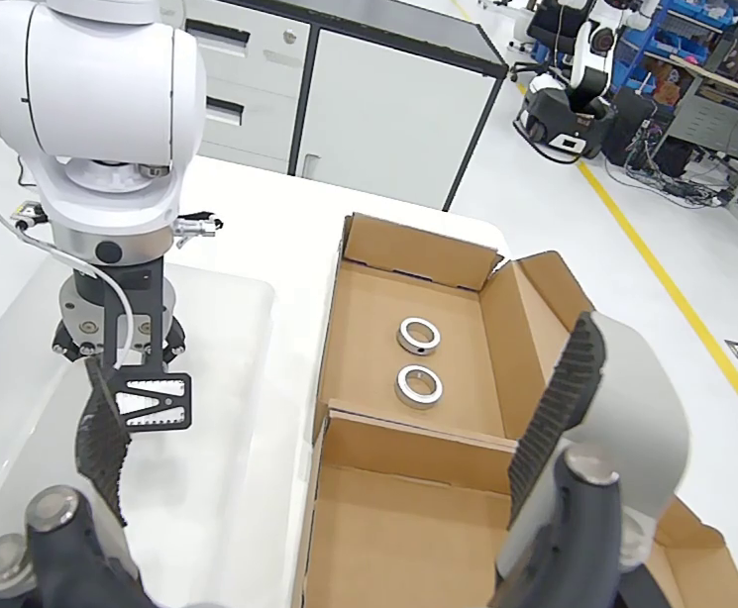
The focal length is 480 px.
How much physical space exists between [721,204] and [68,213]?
465.1 centimetres

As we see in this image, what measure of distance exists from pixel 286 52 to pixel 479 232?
0.519 metres

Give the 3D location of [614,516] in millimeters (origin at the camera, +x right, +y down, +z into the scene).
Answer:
(38, 33, 72)

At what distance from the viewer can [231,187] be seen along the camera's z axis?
721 mm

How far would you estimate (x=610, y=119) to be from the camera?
3530 millimetres

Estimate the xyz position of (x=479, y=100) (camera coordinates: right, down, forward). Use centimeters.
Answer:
(21.3, -40.5, 97.7)

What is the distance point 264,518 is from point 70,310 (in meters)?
0.213

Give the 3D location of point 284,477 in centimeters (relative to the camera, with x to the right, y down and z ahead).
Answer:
(-7.7, 15.1, 40.3)

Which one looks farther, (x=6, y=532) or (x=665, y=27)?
(x=665, y=27)

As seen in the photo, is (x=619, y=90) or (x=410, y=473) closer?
(x=410, y=473)

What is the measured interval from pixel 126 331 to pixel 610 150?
4089 millimetres

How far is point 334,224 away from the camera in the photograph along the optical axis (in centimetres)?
71.9

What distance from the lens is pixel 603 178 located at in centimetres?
345.9

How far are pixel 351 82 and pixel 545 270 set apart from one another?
0.569m

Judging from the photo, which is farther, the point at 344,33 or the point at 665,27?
the point at 665,27

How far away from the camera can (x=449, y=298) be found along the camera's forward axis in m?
0.657

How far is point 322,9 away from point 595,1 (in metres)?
3.464

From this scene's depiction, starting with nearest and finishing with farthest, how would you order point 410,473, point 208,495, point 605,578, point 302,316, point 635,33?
point 605,578, point 208,495, point 410,473, point 302,316, point 635,33

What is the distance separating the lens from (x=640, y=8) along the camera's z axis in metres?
3.491

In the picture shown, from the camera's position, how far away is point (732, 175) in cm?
425.1

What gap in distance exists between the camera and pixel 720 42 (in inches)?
142.82

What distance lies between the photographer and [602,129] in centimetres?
350.0

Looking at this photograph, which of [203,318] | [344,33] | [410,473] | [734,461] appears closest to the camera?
[410,473]
